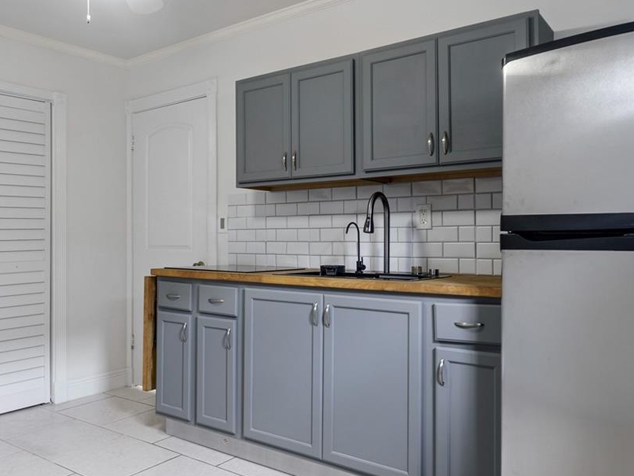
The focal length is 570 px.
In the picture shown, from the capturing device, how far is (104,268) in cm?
434

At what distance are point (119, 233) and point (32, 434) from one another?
5.60 feet

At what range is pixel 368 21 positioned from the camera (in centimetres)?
332

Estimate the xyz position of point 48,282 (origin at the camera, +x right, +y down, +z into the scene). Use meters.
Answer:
(-1.98, 0.33, 3.96)

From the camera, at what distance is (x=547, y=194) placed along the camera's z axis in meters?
1.94

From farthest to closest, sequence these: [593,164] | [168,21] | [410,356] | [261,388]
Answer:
[168,21] > [261,388] > [410,356] > [593,164]

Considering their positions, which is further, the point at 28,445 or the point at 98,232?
the point at 98,232

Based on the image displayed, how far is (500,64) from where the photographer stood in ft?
8.29

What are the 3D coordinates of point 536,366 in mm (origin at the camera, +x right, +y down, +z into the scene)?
(698, 415, 1936)

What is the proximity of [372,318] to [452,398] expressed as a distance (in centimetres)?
46

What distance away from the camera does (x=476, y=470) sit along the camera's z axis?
90.5 inches

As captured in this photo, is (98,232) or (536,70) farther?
(98,232)

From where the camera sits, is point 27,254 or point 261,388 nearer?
point 261,388

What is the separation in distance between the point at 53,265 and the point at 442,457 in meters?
3.00

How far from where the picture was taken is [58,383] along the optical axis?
398cm

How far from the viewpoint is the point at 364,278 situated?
2.73 metres

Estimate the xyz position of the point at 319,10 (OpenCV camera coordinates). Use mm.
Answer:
(-2, -1397, 3506)

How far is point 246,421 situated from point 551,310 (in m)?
1.71

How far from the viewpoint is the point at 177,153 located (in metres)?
4.19

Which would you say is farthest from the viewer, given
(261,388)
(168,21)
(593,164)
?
(168,21)

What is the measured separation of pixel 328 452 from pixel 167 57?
313 cm

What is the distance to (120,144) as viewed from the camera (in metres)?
4.48

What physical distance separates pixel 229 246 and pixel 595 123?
2.55 m
